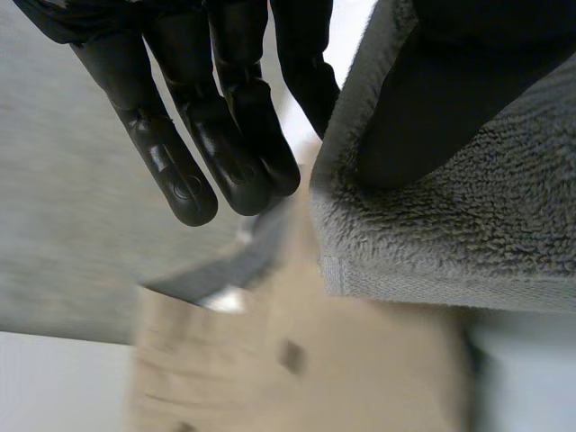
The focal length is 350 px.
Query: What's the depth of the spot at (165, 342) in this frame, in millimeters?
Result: Around 377 millimeters.
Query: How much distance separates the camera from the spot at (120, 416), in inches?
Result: Around 18.9 inches.
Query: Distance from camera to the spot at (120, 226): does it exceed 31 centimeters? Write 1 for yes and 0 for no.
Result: 1
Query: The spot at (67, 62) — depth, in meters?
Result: Around 0.490 meters.
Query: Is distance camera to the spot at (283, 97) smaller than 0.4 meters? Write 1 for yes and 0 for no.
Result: 0
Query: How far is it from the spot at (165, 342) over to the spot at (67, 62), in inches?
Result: Around 16.1 inches.
